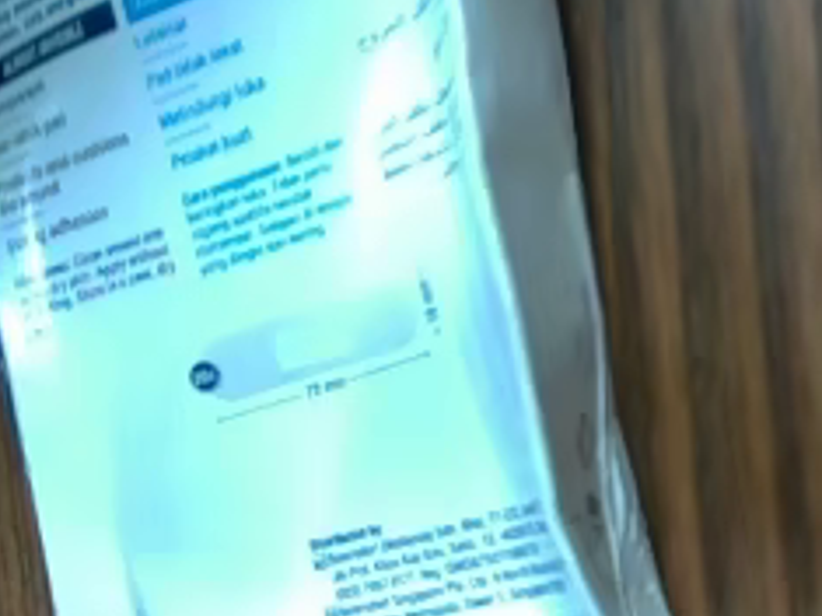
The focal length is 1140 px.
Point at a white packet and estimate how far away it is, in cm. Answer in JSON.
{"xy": [232, 36], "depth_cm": 11.4}
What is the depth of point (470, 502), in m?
0.104
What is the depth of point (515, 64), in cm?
11.0
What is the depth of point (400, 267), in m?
0.106
